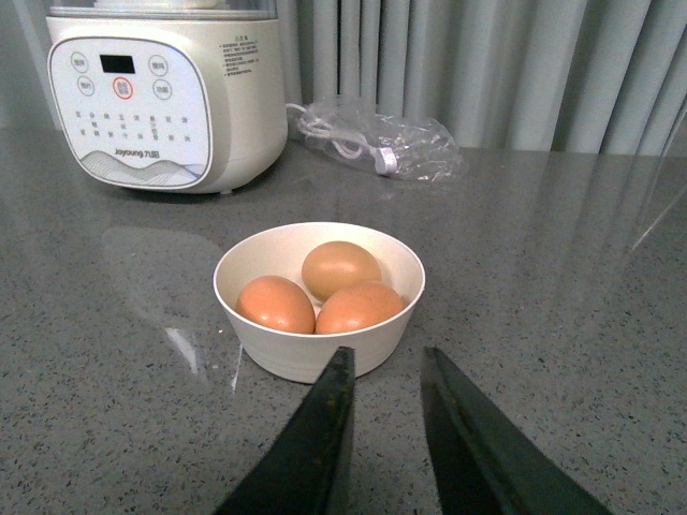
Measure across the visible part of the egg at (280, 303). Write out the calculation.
Actual size ≈ 4.2 cm
Edges: (240, 293), (314, 312)
Apparent size = √((314 − 240)² + (312 − 293)²) = 76 px
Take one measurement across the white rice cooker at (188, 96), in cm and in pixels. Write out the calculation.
Actual size ≈ 22.2 cm
Edges: (54, 96), (283, 96)
Apparent size = 283 − 54 = 229 px
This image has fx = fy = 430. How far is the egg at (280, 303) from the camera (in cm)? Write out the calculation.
Depth = focal length × actual size / apparent size = 430 × 4.2 / 76 = 23.8 cm
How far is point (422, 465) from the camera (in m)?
0.194
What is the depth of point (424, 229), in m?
0.401
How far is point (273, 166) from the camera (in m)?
0.540
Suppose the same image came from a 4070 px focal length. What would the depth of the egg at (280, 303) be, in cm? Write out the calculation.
Depth = focal length × actual size / apparent size = 4070 × 4.2 / 76 = 224.9 cm
